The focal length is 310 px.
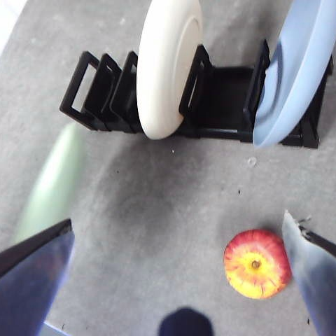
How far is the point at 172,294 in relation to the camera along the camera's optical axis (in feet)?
1.346

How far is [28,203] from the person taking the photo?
61.5 cm

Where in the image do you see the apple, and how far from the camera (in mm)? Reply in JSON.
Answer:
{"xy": [254, 263], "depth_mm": 316}

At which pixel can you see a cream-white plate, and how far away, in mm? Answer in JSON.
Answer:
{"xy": [167, 63], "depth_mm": 343}

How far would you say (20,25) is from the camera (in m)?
0.903

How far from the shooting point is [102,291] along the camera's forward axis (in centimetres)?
46.5

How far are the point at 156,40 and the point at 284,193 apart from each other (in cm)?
23.2

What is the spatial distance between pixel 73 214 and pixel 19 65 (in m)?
0.490

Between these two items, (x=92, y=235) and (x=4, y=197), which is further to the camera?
(x=4, y=197)

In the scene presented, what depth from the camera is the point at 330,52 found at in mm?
249

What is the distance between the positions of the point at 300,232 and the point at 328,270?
0.062 feet

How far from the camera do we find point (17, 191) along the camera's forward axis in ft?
2.118

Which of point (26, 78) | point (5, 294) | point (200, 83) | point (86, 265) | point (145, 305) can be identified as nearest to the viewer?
point (5, 294)

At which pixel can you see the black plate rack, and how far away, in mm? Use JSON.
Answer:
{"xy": [224, 105], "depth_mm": 453}

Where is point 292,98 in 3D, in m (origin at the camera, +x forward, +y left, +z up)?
(0.259, -0.104, 0.058)

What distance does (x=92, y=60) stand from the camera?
0.574m

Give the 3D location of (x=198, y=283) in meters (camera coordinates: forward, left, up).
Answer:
(0.399, -0.039, -0.146)

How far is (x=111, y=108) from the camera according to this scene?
1.607 ft

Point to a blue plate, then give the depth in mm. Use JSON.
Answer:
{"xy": [298, 70], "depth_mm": 251}

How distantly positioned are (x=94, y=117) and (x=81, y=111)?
26mm

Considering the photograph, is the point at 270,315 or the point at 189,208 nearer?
the point at 270,315
